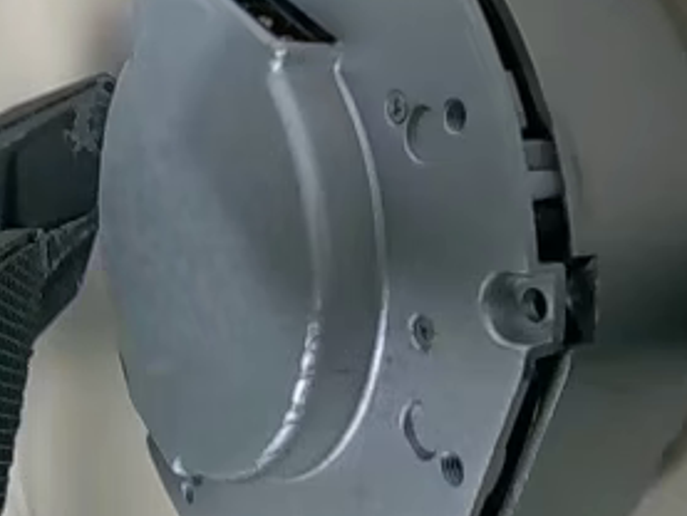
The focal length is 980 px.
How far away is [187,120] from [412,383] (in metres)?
0.038

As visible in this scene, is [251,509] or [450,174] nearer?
[450,174]

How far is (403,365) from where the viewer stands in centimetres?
9.5

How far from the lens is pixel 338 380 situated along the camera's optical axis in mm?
98

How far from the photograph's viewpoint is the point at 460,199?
0.082 meters

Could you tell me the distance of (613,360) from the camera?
0.280 ft

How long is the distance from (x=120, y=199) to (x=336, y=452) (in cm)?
4.6

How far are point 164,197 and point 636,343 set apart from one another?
2.24 inches

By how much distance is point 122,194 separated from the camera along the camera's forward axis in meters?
0.126

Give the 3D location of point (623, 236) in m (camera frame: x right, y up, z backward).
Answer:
(0.023, 0.002, -0.082)

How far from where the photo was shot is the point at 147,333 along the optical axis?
125 mm

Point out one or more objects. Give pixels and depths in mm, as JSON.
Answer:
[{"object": "drum-shaped motor housing", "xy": [623, 152], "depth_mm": 82}, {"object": "lid", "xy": [269, 276], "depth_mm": 99}]

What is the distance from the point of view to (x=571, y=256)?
3.09 inches

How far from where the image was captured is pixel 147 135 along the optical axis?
4.65 inches

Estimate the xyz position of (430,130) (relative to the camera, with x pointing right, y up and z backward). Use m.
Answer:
(0.007, 0.011, -0.084)

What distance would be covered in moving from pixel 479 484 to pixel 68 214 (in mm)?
93
